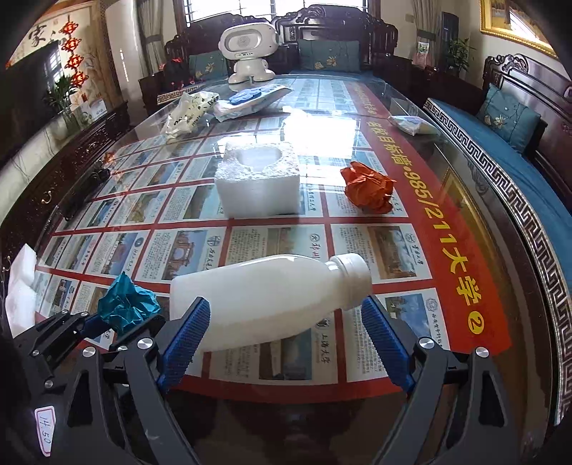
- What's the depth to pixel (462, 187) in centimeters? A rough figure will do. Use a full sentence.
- The depth of pixel (462, 187) is 26 cm.
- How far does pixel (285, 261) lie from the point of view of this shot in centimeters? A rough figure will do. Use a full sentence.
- In camera coordinates, pixel (285, 261) has a depth of 14 cm.
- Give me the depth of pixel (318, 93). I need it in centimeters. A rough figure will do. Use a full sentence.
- Relative to the camera, pixel (318, 93) sits at a depth of 57 cm.
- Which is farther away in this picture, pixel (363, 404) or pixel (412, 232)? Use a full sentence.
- Between pixel (363, 404) and pixel (412, 232), the one lying at greater depth is pixel (412, 232).
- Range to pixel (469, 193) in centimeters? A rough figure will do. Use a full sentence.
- The picture puts pixel (469, 193) at a depth of 26 cm.
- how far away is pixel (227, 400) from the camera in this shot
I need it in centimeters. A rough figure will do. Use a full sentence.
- The depth of pixel (227, 400) is 13 cm.
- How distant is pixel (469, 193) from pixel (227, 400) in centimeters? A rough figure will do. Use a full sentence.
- Going straight from pixel (227, 400) to pixel (469, 193) covers 41 cm.
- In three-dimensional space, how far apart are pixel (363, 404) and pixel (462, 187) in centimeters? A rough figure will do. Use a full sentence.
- Taking depth into account, pixel (363, 404) and pixel (462, 187) are 34 cm apart.
